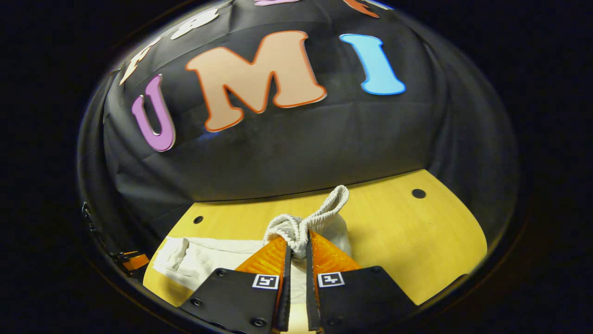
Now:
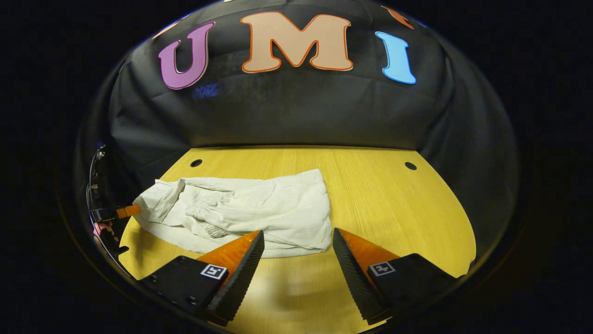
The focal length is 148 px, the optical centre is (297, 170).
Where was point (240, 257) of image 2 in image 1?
on the gripper
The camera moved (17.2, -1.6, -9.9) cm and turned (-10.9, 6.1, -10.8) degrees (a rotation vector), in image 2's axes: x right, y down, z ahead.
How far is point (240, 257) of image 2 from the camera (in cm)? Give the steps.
In image 1: it moves with the camera, so can't triangulate
Depth ≈ 9.0 cm
